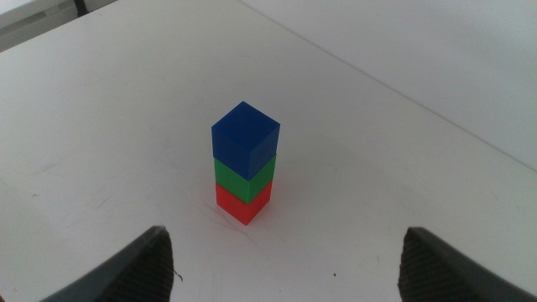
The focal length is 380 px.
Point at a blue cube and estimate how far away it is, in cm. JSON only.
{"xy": [245, 131], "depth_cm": 36.6}
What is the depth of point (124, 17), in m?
0.71
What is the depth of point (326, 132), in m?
0.58
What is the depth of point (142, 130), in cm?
55.0
